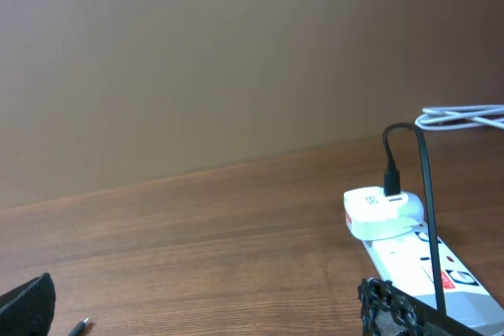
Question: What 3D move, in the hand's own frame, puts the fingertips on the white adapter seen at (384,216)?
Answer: right: 0.170 meters, down: 0.095 meters and forward: 0.196 meters

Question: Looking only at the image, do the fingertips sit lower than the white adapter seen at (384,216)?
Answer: yes

